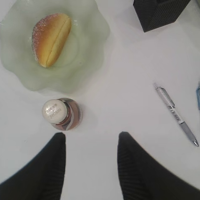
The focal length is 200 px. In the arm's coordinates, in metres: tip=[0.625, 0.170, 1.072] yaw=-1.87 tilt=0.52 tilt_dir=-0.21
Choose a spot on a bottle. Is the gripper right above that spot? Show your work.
Bottle: at (59, 113)
Going straight down, the gripper lands at: (96, 131)
Error right in the picture ≈ -0.048 m
Error up in the picture ≈ 0.027 m
Picture right, in the arm's axes = (cos(yaw), sin(yaw)) = (cos(-1.87), sin(-1.87)) = (-0.295, -0.956)
Picture up, in the arm's axes = (-sin(yaw), cos(yaw)) = (0.956, -0.295)
Move = error right × picture right + error up × picture up = -0.048 × (-0.295, -0.956) + 0.027 × (0.956, -0.295) = (0.040, 0.038) m
Goal = tip + move = (0.625, 0.170) + (0.040, 0.038) = (0.665, 0.208) m
Distance to move = √(0.040² + 0.038²) = 0.055 m
Lined up (within 0.02 m)? 0.055 ≥ 0.02, so no
